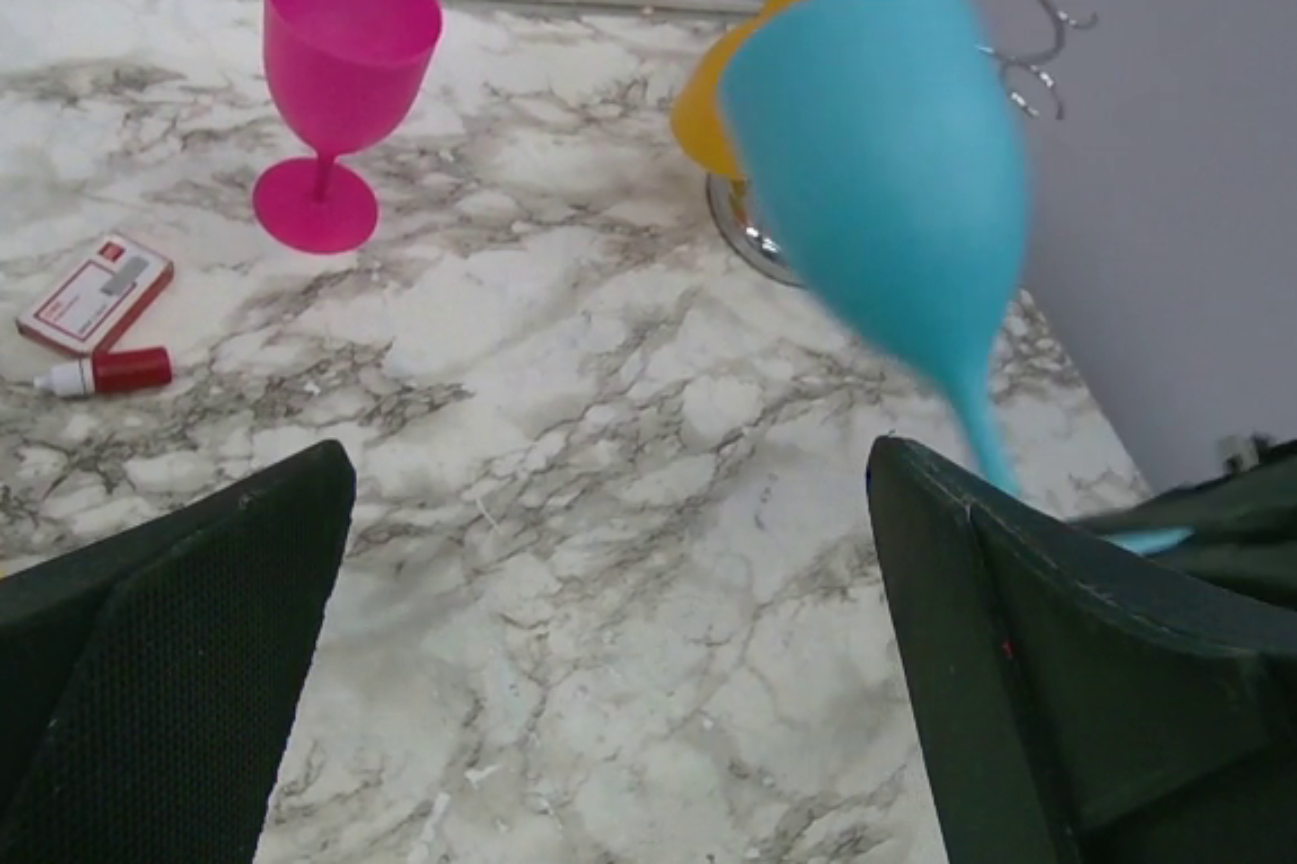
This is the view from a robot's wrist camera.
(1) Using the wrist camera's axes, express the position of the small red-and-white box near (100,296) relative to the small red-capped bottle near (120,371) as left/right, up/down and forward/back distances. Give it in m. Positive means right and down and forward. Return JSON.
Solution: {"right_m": -0.020, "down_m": -0.038, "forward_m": 0.015}
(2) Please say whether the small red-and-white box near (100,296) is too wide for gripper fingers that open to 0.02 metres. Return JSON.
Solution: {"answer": true}
